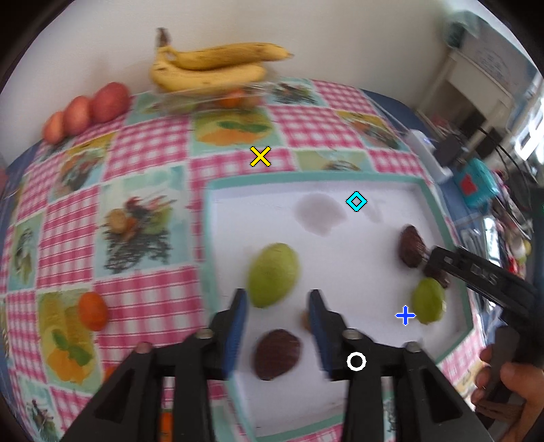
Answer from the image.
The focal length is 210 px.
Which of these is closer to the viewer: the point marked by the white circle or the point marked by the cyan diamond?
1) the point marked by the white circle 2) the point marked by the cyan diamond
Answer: 1) the point marked by the white circle
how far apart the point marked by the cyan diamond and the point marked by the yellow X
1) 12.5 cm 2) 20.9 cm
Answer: 1) 12.5 cm
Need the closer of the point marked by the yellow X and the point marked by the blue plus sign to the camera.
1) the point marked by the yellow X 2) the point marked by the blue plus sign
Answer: 2) the point marked by the blue plus sign
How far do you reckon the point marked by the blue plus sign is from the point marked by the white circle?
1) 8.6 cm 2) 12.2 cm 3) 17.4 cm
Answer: 3) 17.4 cm
